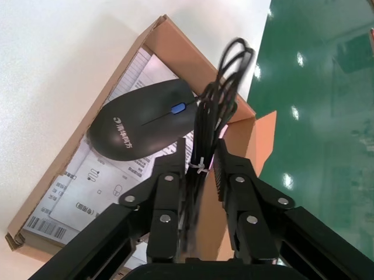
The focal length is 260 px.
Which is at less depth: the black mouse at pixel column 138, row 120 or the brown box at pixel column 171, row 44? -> The black mouse
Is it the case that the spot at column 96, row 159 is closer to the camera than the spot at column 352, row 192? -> Yes
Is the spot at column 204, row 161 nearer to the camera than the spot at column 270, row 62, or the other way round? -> The spot at column 204, row 161
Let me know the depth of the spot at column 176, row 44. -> 27.1 cm
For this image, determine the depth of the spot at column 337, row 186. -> 226.8 cm
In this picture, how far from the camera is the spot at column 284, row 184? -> 177.9 cm
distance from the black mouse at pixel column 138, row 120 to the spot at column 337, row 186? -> 251.7 cm
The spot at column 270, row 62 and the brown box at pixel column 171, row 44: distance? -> 182.1 cm
